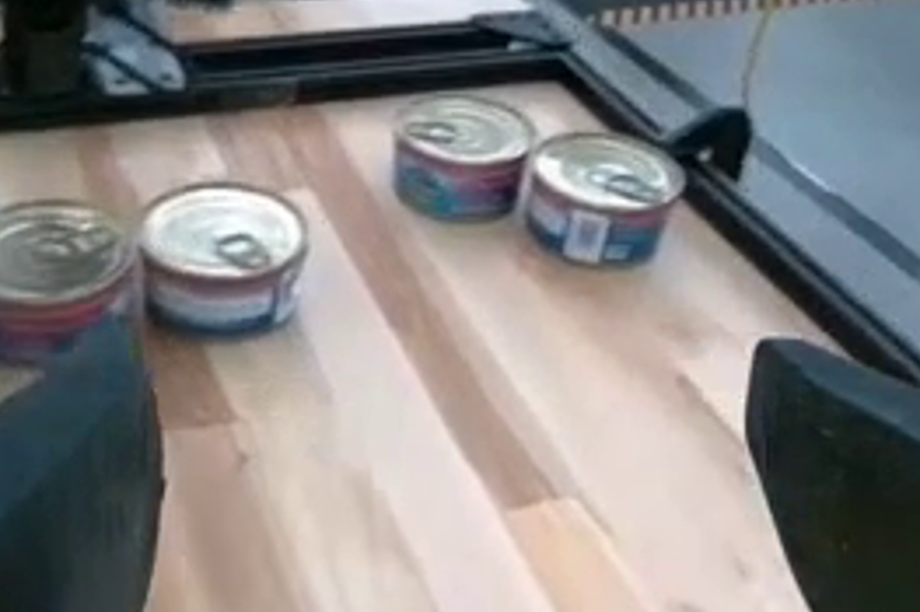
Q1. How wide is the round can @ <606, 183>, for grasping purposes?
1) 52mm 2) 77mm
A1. 2)

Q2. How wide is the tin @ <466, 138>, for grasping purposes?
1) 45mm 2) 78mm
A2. 2)

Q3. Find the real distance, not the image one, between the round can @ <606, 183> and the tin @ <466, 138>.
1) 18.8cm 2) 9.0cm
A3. 2)

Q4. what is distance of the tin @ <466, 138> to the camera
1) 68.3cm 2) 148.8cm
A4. 1)

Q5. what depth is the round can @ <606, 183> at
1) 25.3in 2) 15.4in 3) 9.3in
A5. 1)

